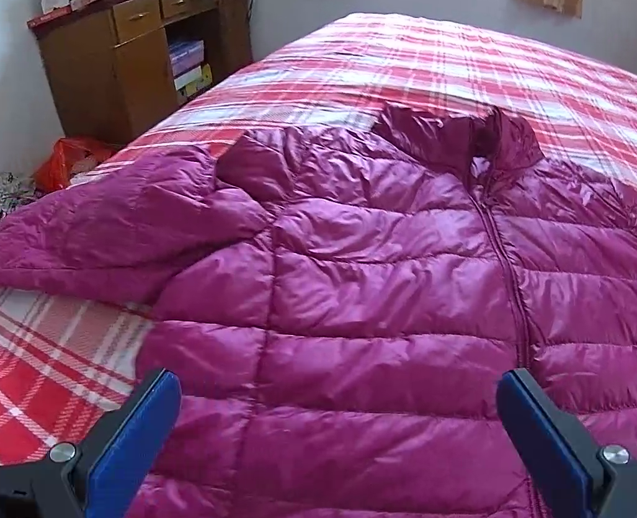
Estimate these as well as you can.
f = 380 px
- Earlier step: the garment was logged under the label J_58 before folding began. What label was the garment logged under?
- The garment was logged under the label J_58.
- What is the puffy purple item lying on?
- A plaid bedspread
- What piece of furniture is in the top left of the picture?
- A brown wooden cabinet
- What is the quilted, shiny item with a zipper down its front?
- A purple puffer jacket
- I'd like the distance from the camera to the wooden cabinet at (135, 51). Use cm. Return JSON.
- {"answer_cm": 127.1}
